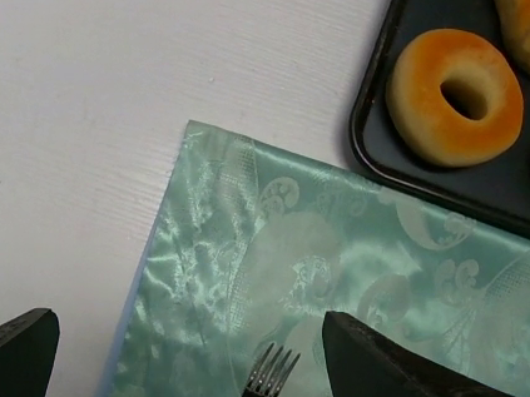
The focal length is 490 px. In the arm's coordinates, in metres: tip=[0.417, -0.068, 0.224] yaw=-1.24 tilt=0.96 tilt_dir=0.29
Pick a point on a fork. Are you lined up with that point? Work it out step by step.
Fork: pixel (271, 370)
Going straight down, the gripper lands at: (185, 312)
Offset right in the picture: about 0.061 m
Offset up in the picture: about -0.041 m
Picture right, in the arm's axes = (cos(yaw), sin(yaw)) = (cos(-1.24), sin(-1.24)) = (0.325, -0.946)
Picture up, in the arm's axes = (-sin(yaw), cos(yaw)) = (0.946, 0.325)
Move = offset right * picture right + offset up * picture up = 0.061 * (0.325, -0.946) + (-0.041) * (0.946, 0.325) = (-0.019, -0.071) m
Target = tip + move = (0.417, -0.068) + (-0.019, -0.071) = (0.398, -0.139) m
Distance to move = sqrt((-0.019)^2 + (-0.071)^2) = 0.073 m
Lined up (within 0.02 m)? 0.073 >= 0.02, so no
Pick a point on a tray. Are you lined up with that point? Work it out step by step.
Tray: pixel (505, 193)
Going straight down, the gripper lands at: (185, 312)
Offset right in the picture: about 0.235 m
Offset up in the picture: about 0.087 m
Picture right, in the arm's axes = (cos(yaw), sin(yaw)) = (cos(-1.24), sin(-1.24)) = (0.325, -0.946)
Picture up, in the arm's axes = (-sin(yaw), cos(yaw)) = (0.946, 0.325)
Move = offset right * picture right + offset up * picture up = 0.235 * (0.325, -0.946) + 0.087 * (0.946, 0.325) = (0.159, -0.194) m
Target = tip + move = (0.417, -0.068) + (0.159, -0.194) = (0.576, -0.262) m
Distance to move = sqrt(0.159^2 + (-0.194)^2) = 0.251 m
Lined up (within 0.02 m)? 0.251 >= 0.02, so no
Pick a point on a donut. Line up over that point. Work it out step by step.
Donut: pixel (455, 99)
Going straight down, the gripper lands at: (185, 312)
Offset right in the picture: about 0.186 m
Offset up in the picture: about 0.149 m
Picture right, in the arm's axes = (cos(yaw), sin(yaw)) = (cos(-1.24), sin(-1.24)) = (0.325, -0.946)
Picture up, in the arm's axes = (-sin(yaw), cos(yaw)) = (0.946, 0.325)
Move = offset right * picture right + offset up * picture up = 0.186 * (0.325, -0.946) + 0.149 * (0.946, 0.325) = (0.201, -0.128) m
Target = tip + move = (0.417, -0.068) + (0.201, -0.128) = (0.618, -0.196) m
Distance to move = sqrt(0.201^2 + (-0.128)^2) = 0.238 m
Lined up to begin with (within 0.02 m)? 0.238 >= 0.02, so no
